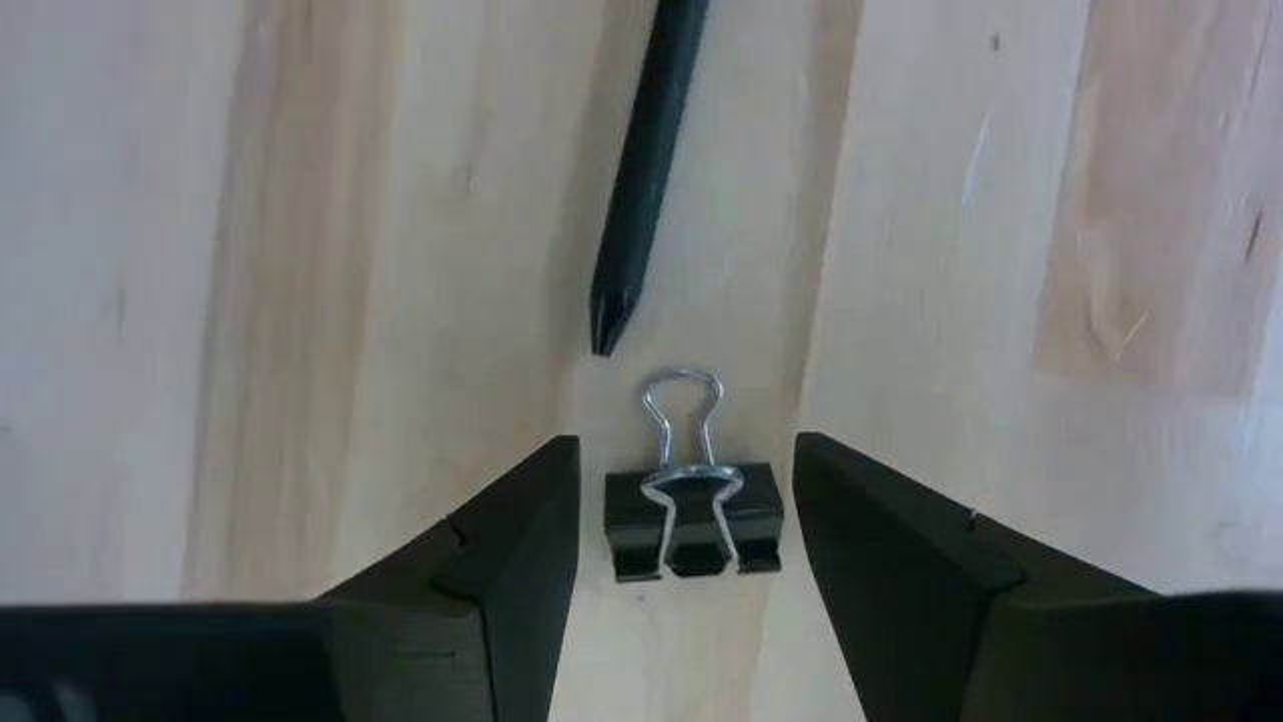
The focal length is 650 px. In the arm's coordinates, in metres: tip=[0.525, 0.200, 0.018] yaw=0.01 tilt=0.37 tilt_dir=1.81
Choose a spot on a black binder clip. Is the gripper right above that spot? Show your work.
Black binder clip: pixel (692, 512)
Where the gripper would land: (701, 451)
Error right in the picture ≈ -0.001 m
Error up in the picture ≈ -0.011 m
Picture right, in the arm's axes = (cos(yaw), sin(yaw)) = (cos(0.01), sin(0.01)) = (1.000, 0.010)
Picture up, in the arm's axes = (-sin(yaw), cos(yaw)) = (-0.010, 1.000)
Move = error right × picture right + error up × picture up = -0.001 × (1.000, 0.010) + (-0.011) × (-0.010, 1.000) = (-0.001, -0.011) m
Goal = tip + move = (0.525, 0.200) + (-0.001, -0.011) = (0.524, 0.189) m
Length of the move = √((-0.001)² + (-0.011)²) = 0.011 m
Lined up (within 0.02 m)? 0.011 < 0.02, so yes
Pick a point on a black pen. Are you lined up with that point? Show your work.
Black pen: pixel (612, 321)
Where the gripper would land: (701, 451)
Error right in the picture ≈ -0.017 m
Error up in the picture ≈ 0.026 m
Picture right, in the arm's axes = (cos(yaw), sin(yaw)) = (cos(0.01), sin(0.01)) = (1.000, 0.010)
Picture up, in the arm's axes = (-sin(yaw), cos(yaw)) = (-0.010, 1.000)
Move = error right × picture right + error up × picture up = -0.017 × (1.000, 0.010) + 0.026 × (-0.010, 1.000) = (-0.017, 0.026) m
Goal = tip + move = (0.525, 0.200) + (-0.017, 0.026) = (0.508, 0.226) m
Length of the move = √((-0.017)² + 0.026²) = 0.031 m
Lined up (within 0.02 m)? 0.031 ≥ 0.02, so no
